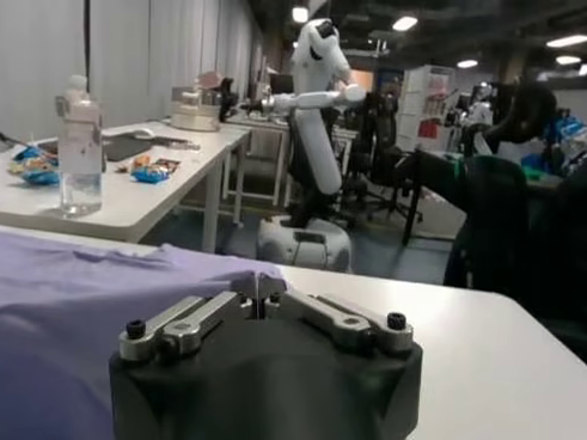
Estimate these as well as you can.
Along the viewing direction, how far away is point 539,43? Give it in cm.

The depth is 617.9 centimetres.

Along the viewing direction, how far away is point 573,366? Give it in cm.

The depth is 44.1 centimetres.

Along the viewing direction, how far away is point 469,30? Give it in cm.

The depth is 622.7 centimetres.

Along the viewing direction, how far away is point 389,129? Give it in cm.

The depth is 390.0 centimetres.

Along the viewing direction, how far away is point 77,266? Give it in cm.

The depth is 48.5 centimetres.

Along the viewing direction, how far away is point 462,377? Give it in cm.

The depth is 39.4 centimetres.

